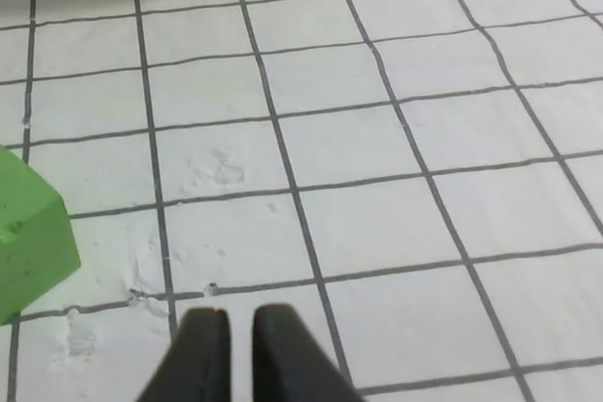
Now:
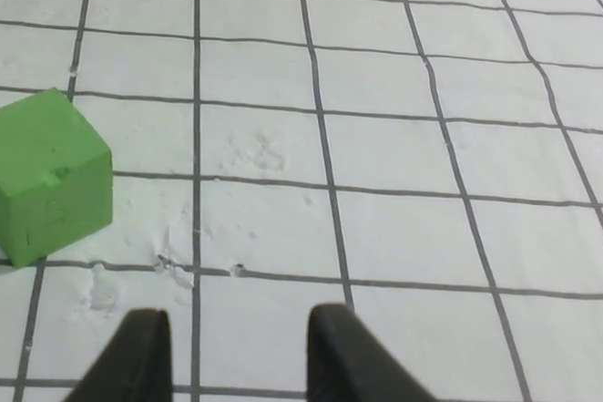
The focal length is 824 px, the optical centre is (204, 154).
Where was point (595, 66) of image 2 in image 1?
[540, 20]
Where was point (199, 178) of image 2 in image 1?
[162, 205]
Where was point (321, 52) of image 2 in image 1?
[267, 58]
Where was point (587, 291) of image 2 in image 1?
[560, 245]
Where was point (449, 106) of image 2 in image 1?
[401, 87]
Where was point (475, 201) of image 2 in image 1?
[437, 177]
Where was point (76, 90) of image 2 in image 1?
[31, 141]
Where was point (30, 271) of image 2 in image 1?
[6, 329]
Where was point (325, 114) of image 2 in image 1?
[280, 118]
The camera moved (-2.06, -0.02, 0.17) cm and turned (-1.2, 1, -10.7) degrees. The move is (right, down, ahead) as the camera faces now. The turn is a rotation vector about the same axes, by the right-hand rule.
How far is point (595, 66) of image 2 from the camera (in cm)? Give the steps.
Same point in image 1: (540, 20)
Lens distortion: small
Without the rotation = (540, 20) rotated by (1.2, -1, 10.7) degrees = (545, 67)
Disparity in x = 545 − 595 = -50 px
Pixels from centre = 545 − 204 = 341 px
Depth = (focal length × move right − pixels from centre × move ahead) / disparity = (824 × (-2.06) − 341 × 0.17) / (-50) = (-1697.44 − 57.97) / (-50) = -1755.41 / (-50) = 35.1 cm
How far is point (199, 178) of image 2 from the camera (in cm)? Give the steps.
Same point in image 1: (162, 205)
Lens distortion: small
Without the rotation = (162, 205) rotated by (1.2, -1, 10.7) degrees = (141, 178)
Disparity in x = 141 − 199 = -58 px
Pixels from centre = 141 − 204 = -63 px
Depth = (focal length × move right − pixels from centre × move ahead) / disparity = (824 × (-2.06) − (-63) × 0.17) / (-58) = (-1697.44 − (-10.71)) / (-58) = -1686.73 / (-58) = 29.1 cm
